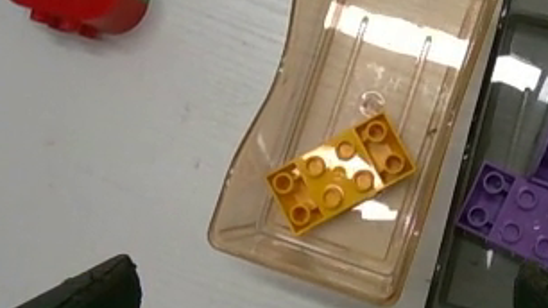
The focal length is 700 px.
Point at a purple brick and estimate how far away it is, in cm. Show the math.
Location: (493, 181)
Edge pixels: (469, 231), (500, 168)
Apparent size = sqrt((500 - 469)^2 + (231 - 168)^2) = 70 px
Actual size: about 3.1 cm
Depth = focal length * actual size / apparent size = 700 * 3.1 / 70 = 31.0 cm
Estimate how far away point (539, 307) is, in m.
0.129
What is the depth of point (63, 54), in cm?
35.5
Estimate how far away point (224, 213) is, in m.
0.285
